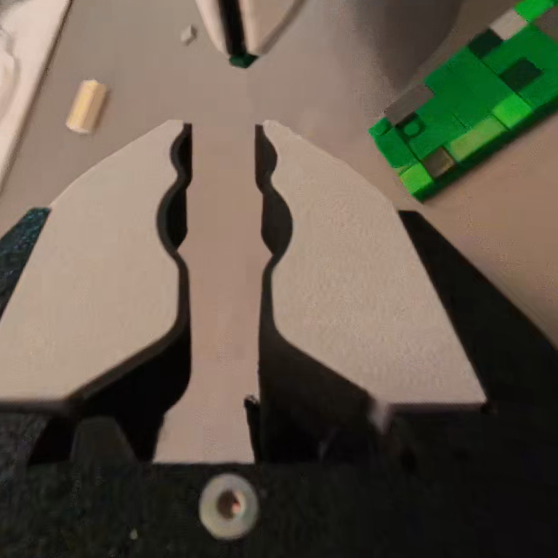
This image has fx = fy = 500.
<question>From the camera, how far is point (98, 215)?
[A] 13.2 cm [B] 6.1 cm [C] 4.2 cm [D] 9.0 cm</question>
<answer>D</answer>
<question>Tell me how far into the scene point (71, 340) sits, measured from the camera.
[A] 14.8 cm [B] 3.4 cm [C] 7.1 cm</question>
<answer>C</answer>
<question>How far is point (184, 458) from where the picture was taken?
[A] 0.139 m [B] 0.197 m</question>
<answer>B</answer>
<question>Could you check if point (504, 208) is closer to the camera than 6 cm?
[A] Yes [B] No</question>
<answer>B</answer>
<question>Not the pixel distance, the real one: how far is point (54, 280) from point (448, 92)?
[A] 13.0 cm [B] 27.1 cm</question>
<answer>A</answer>
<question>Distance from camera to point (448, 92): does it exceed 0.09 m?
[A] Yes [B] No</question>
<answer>A</answer>
